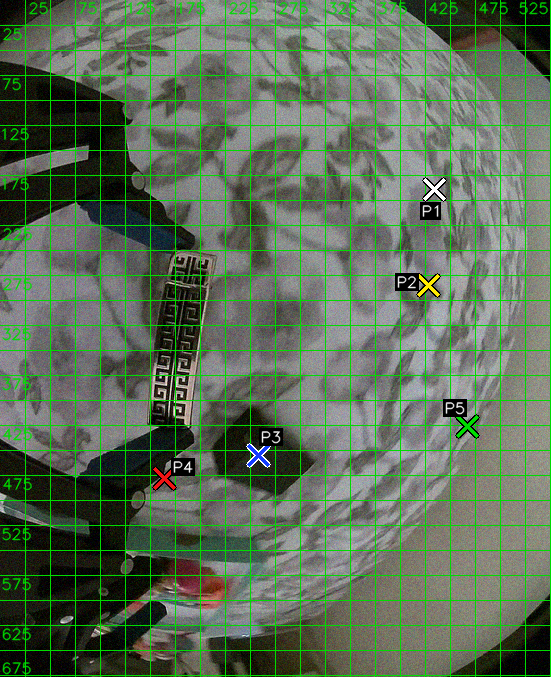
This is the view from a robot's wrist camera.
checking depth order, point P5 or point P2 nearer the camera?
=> That would be point P2.
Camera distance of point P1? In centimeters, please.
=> That's 15 cm.
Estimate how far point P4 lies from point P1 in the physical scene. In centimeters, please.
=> They're about 31 cm apart.
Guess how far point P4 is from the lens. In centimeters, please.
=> Point P4 sits about 15 cm away.
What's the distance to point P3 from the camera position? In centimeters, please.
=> I'd estimate 14 cm.
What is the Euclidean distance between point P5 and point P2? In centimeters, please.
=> Around 23 cm.
